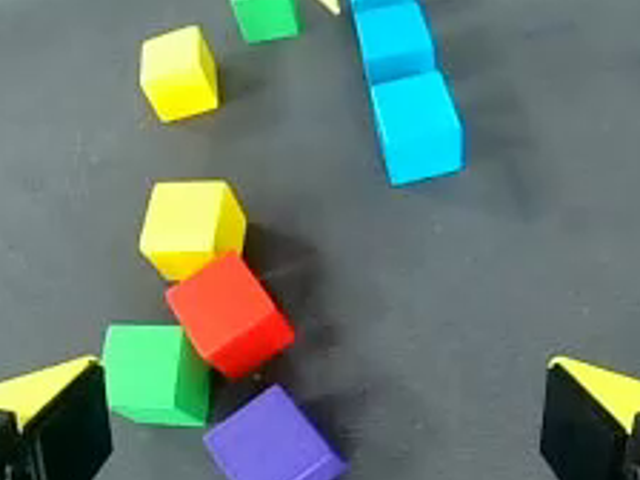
How far away does the red cube seen at [235, 327] sit from the point where this was shot? Answer in mm. A rough figure will do. 190 mm
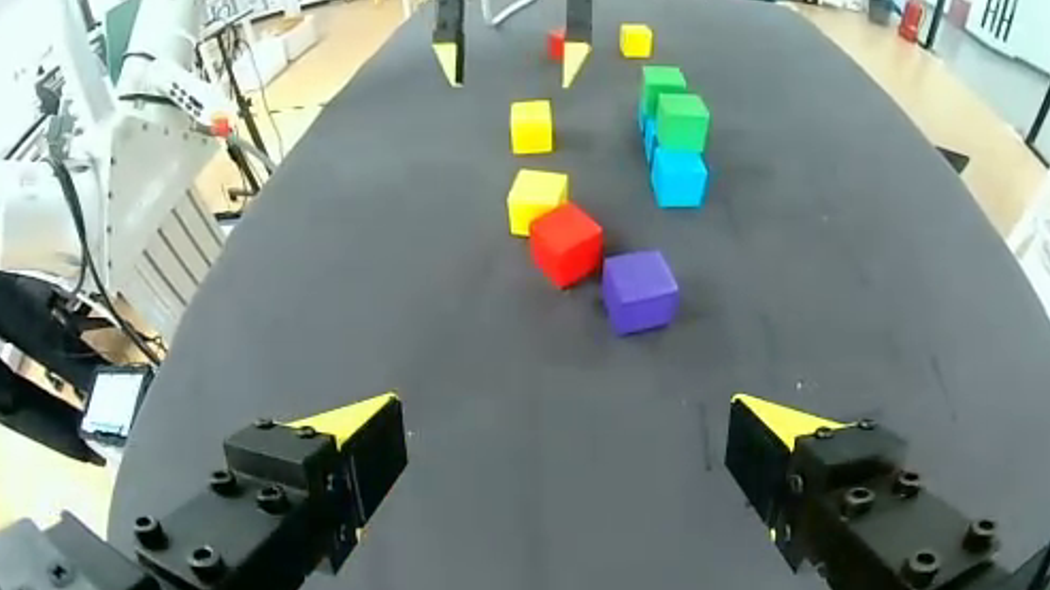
How far away does the end yellow cube seen at [637, 37] sit from the point where this was shot? Answer in mm. A rough figure will do. 470 mm
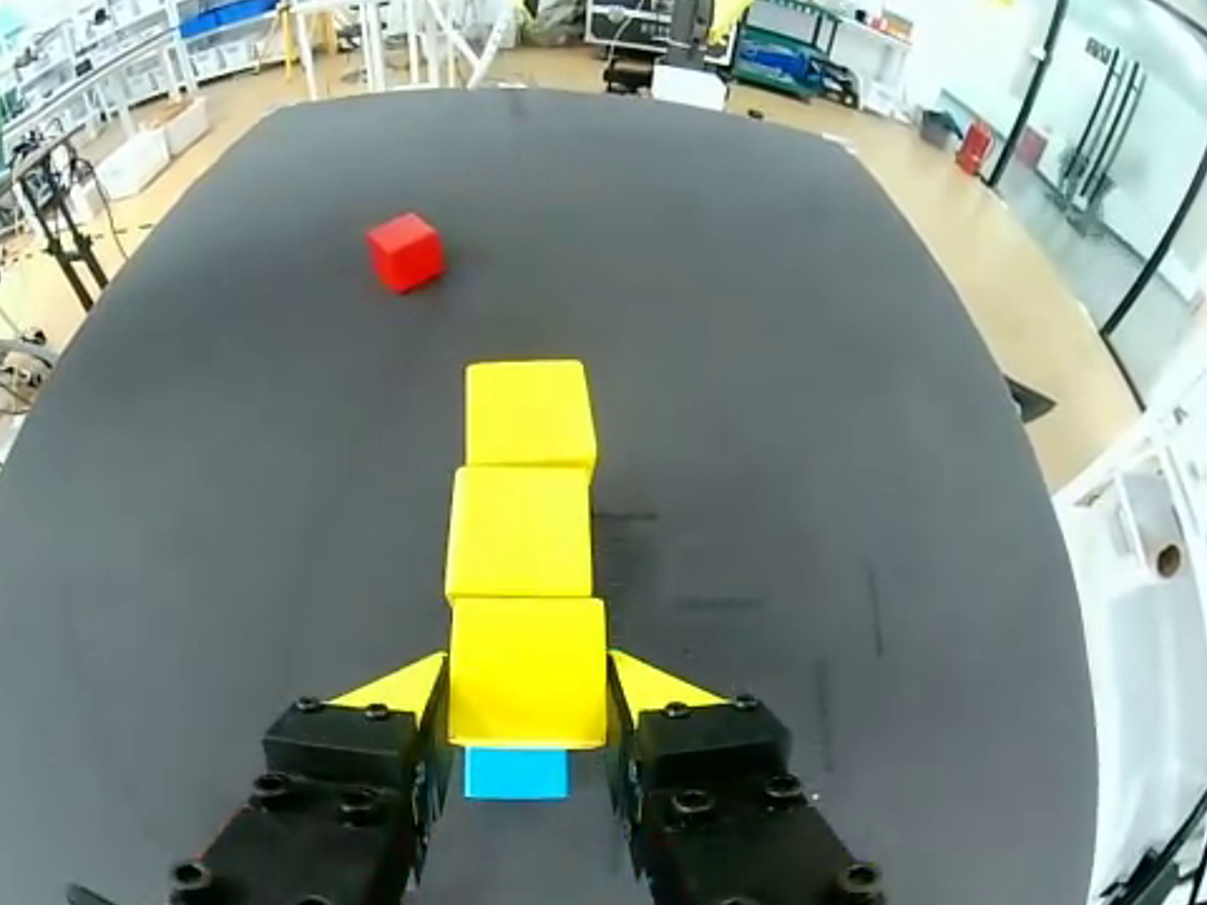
How far away does the small red cube seen at [406, 247] sit from the point where this was shot? Answer in mm. A rough figure will do. 259 mm
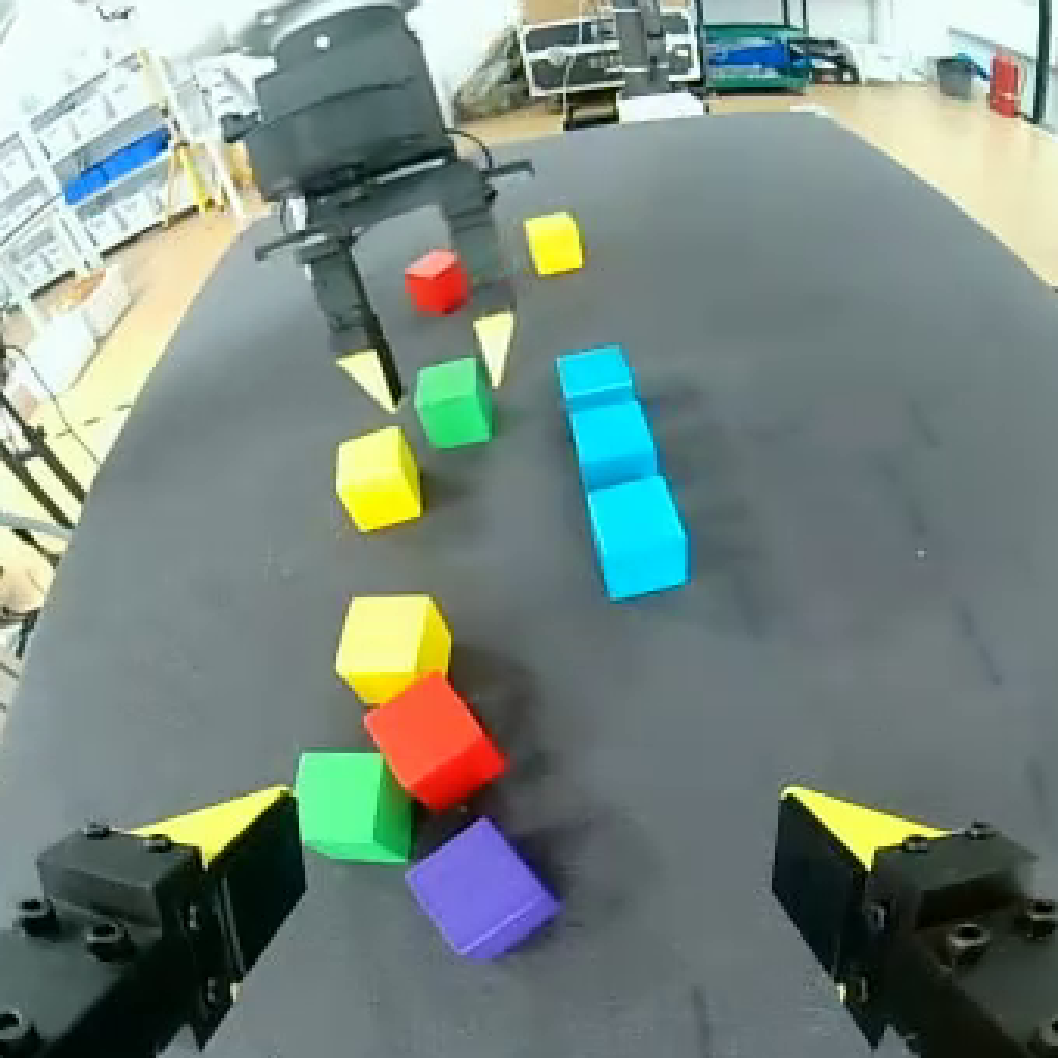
How far away does the yellow cube seen at [378, 483] sit from the point where this was shot? Answer in mm. A rough figure will do. 272 mm
